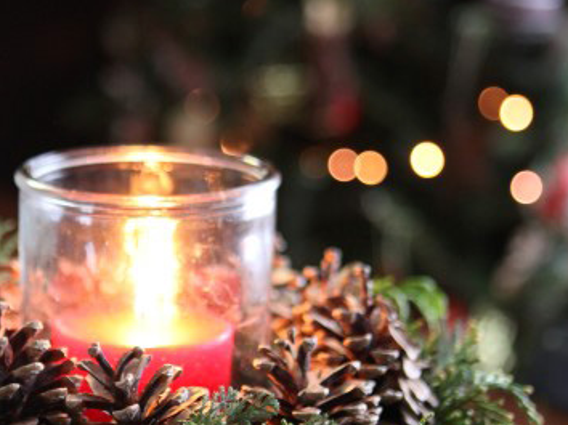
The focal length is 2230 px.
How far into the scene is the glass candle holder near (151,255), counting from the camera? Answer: Approximately 35.0 in
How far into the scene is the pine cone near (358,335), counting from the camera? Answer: Approximately 34.3 in
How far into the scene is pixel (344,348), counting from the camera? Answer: Approximately 34.2 in
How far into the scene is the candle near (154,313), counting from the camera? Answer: Approximately 35.3 in
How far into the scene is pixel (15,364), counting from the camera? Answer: Approximately 32.8 in
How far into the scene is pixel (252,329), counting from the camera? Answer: Approximately 35.5 in
